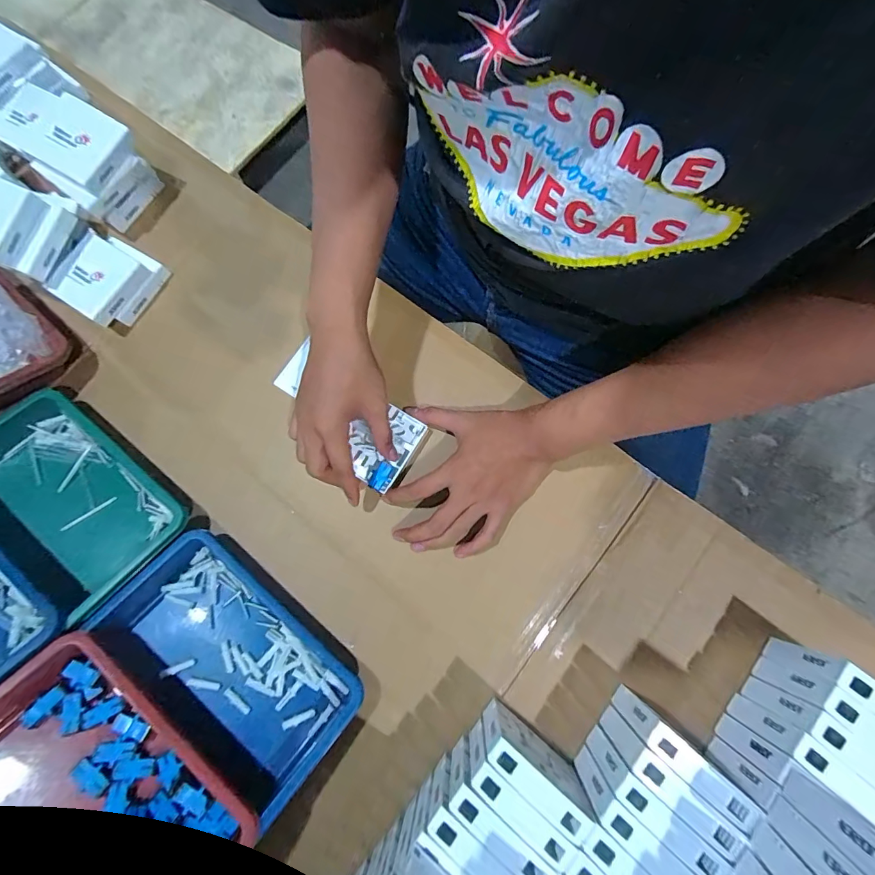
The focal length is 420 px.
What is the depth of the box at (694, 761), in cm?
35.0
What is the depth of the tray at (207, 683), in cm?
39.9
